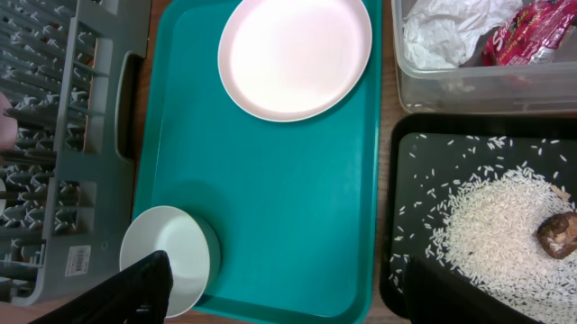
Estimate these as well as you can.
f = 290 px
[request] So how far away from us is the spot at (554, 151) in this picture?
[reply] That's 0.271 meters.
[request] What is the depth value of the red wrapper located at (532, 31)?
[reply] About 0.273 meters from the camera.
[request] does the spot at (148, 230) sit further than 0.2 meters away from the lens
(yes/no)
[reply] yes
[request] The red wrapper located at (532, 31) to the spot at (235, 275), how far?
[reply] It comes to 0.396 meters.
